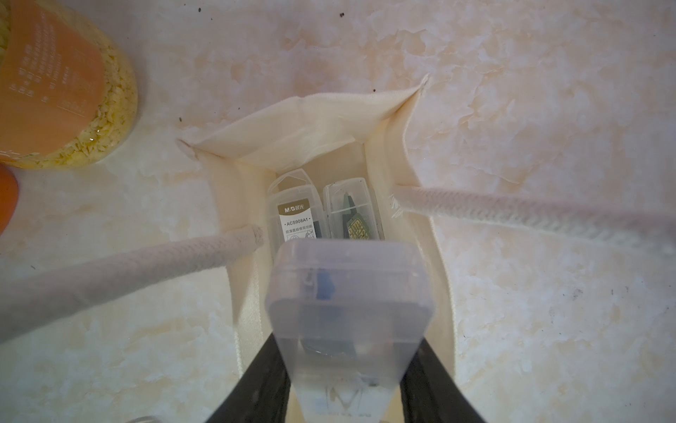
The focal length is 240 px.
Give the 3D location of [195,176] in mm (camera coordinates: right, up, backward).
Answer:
(-150, 27, -246)

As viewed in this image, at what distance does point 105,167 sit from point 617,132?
0.606m

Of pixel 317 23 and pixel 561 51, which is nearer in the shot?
pixel 317 23

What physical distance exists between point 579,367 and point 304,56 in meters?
0.490

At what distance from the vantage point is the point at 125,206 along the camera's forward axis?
0.239 m

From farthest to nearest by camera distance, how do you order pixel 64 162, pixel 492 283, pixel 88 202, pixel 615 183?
1. pixel 615 183
2. pixel 492 283
3. pixel 88 202
4. pixel 64 162

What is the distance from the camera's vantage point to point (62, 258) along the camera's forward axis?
0.232 m

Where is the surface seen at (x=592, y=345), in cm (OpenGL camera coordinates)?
(32.4, -17.0, -30.2)

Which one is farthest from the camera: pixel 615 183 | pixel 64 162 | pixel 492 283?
pixel 615 183

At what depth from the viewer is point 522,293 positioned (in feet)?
0.958

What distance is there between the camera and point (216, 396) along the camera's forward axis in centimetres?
24.5

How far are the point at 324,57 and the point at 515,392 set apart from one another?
43.5 centimetres

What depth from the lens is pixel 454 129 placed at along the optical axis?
11.05 inches

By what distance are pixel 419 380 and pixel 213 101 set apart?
28.3 cm

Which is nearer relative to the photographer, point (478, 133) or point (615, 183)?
point (478, 133)

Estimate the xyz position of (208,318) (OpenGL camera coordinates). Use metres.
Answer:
(-0.136, -0.111, -0.246)

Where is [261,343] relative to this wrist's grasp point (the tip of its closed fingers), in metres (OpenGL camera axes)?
(-0.040, -0.017, -0.026)

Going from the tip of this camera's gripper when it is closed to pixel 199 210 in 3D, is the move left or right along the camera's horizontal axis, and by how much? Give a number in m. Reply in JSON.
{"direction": "left", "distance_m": 0.147}

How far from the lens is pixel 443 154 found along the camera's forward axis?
0.279 meters

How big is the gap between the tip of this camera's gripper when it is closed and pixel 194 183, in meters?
0.226

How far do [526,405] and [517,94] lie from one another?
35.8 centimetres

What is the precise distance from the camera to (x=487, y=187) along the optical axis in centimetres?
28.6

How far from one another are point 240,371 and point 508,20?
491 millimetres

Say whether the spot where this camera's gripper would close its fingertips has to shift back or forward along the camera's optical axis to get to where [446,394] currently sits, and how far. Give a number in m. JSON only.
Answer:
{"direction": "back", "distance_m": 0.033}

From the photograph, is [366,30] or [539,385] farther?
[539,385]

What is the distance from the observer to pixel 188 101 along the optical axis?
0.247 m

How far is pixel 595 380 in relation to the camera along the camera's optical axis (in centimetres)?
30.0
